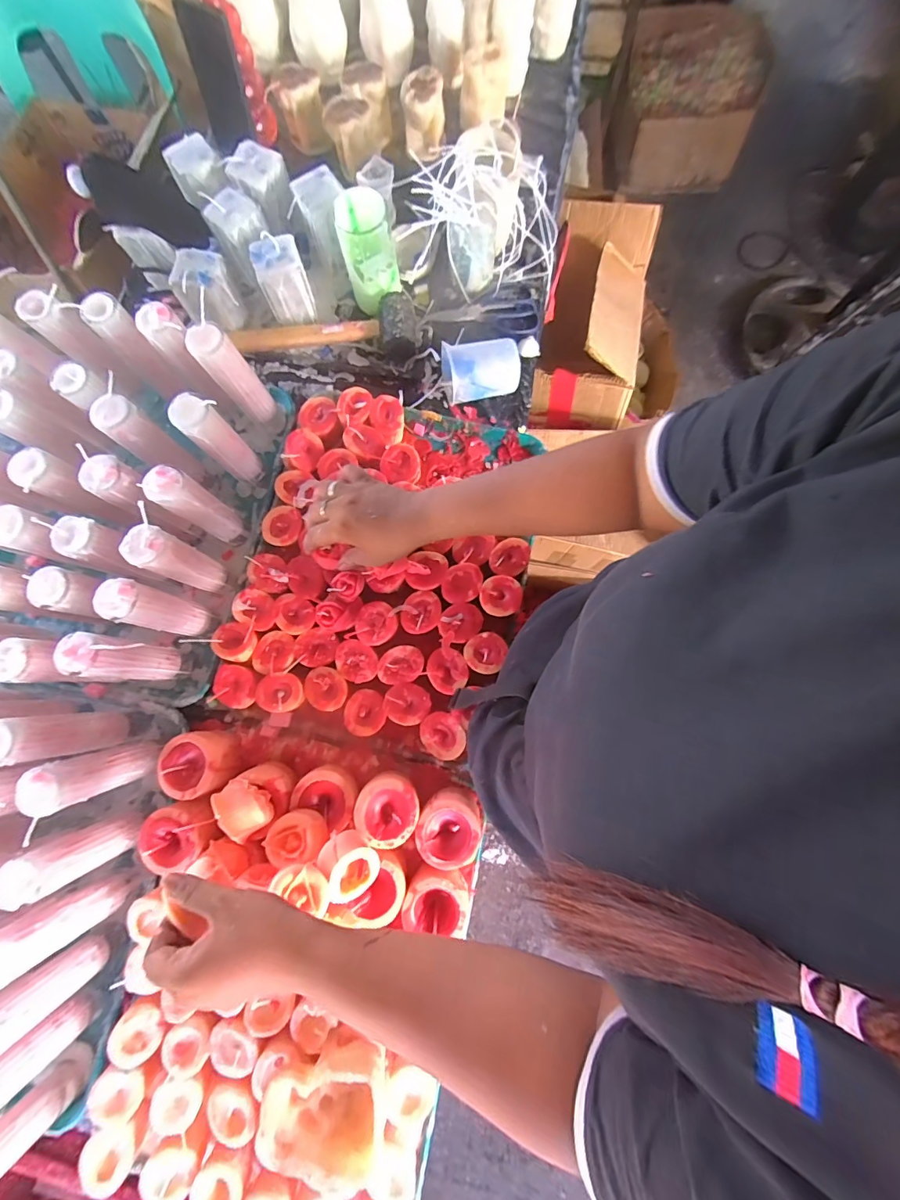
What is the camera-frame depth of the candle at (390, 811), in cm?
49.0
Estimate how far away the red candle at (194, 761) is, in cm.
50.3
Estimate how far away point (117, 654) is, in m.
0.46
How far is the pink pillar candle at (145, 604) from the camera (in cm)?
47.8
